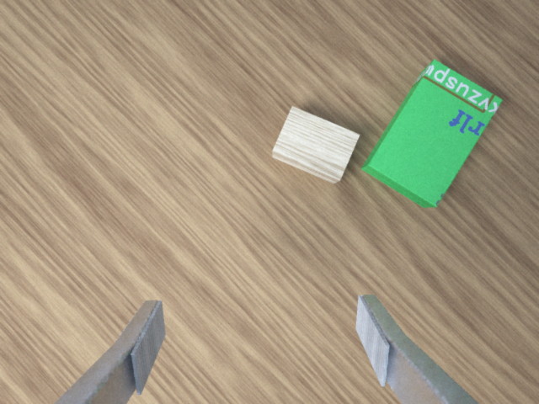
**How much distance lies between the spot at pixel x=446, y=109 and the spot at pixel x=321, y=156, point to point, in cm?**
8.3

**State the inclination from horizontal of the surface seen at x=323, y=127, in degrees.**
0

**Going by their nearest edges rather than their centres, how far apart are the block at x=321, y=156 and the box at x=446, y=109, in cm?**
1.2

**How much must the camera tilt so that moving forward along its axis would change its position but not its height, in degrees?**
87

